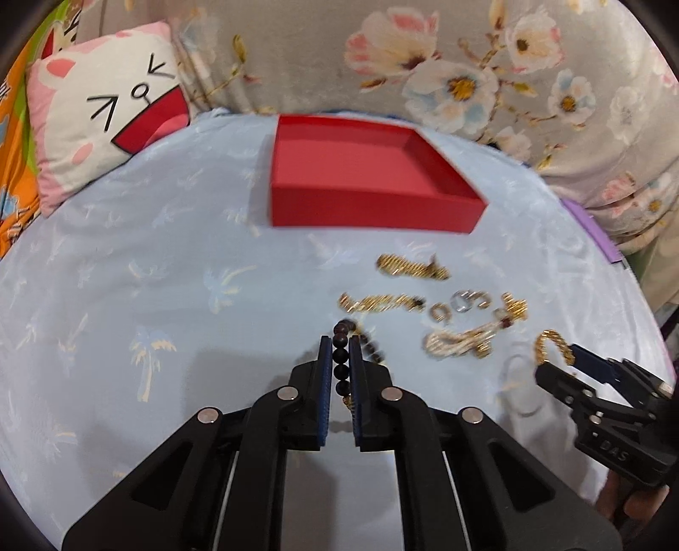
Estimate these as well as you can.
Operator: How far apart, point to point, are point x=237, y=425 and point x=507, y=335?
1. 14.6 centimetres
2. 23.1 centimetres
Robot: 2.
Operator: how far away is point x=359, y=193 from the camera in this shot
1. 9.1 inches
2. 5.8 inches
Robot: 1.
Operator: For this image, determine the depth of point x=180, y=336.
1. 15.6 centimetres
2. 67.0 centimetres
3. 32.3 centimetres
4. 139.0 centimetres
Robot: 1.
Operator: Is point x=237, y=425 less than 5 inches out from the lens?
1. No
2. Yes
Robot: 2.
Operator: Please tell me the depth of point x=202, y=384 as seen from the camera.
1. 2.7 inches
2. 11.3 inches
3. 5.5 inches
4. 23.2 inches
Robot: 3.
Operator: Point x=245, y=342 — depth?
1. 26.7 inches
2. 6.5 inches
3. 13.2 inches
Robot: 2.
